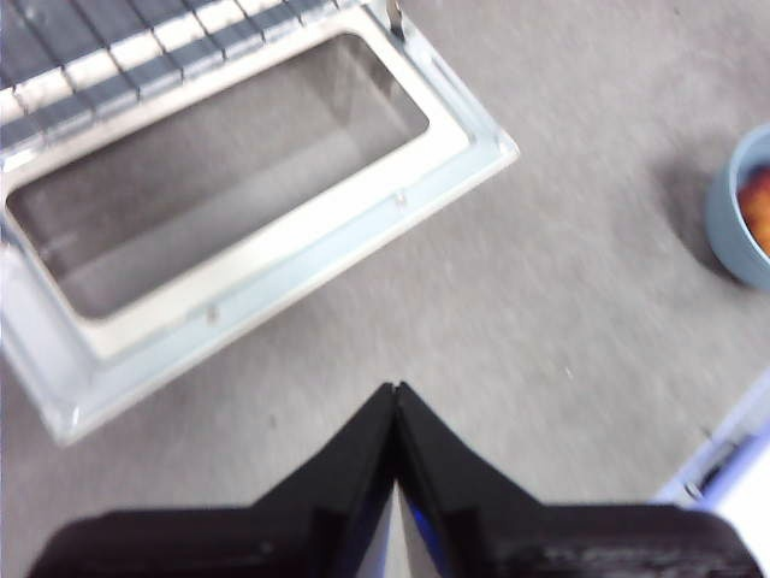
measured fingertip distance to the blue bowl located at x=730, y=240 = 32.5 cm
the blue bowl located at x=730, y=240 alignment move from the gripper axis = right 21.7 cm / down 2.4 cm
